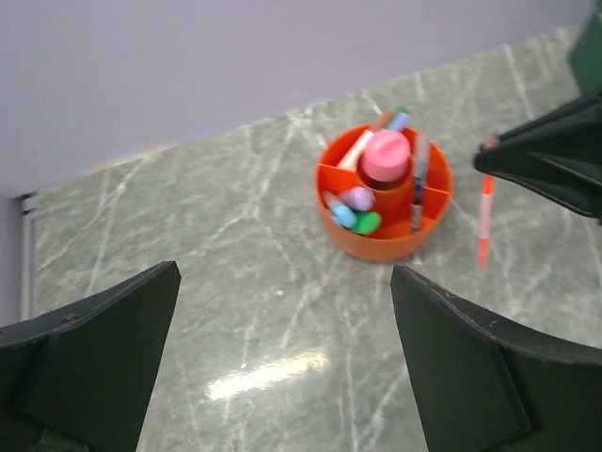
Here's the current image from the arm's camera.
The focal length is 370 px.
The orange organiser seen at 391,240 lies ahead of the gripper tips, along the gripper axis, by 15 centimetres.
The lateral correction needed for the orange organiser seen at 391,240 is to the right.
